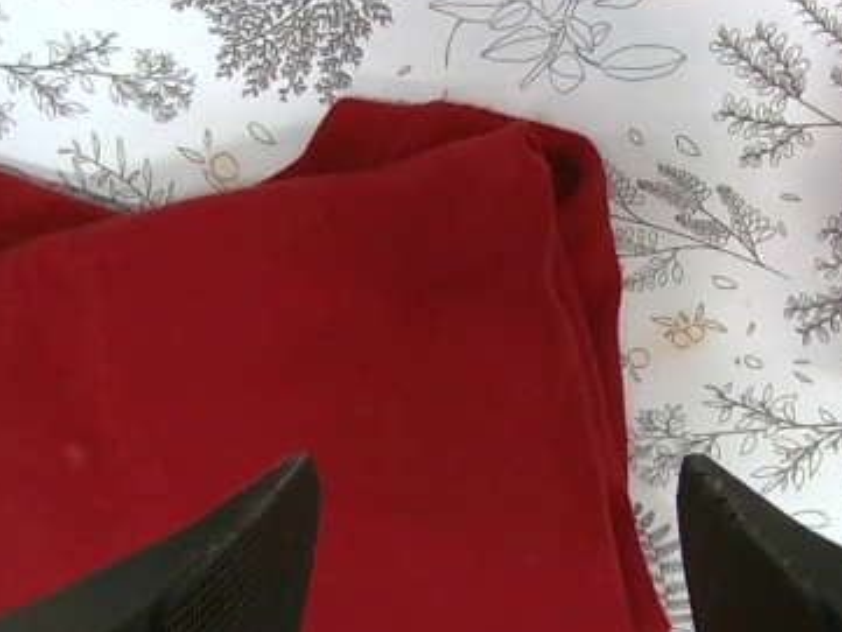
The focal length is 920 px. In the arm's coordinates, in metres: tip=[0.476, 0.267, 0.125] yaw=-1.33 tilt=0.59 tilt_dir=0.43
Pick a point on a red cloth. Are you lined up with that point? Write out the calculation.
Red cloth: at (19, 378)
Spot straight below the gripper: (541, 341)
Error right in the image ≈ -0.144 m
Error up in the image ≈ -0.017 m
Image right, in the arm's axes = (cos(yaw), sin(yaw)) = (cos(-1.33), sin(-1.33)) = (0.238, -0.971)
Image up, in the arm's axes = (-sin(yaw), cos(yaw)) = (0.971, 0.238)
Move = error right × image right + error up × image up = -0.144 × (0.238, -0.971) + (-0.017) × (0.971, 0.238) = (-0.051, 0.136) m
Goal = tip + move = (0.476, 0.267) + (-0.051, 0.136) = (0.425, 0.403) m
Distance to move = √((-0.051)² + 0.136²) = 0.145 m
Lined up (within 0.02 m)? 0.145 ≥ 0.02, so no
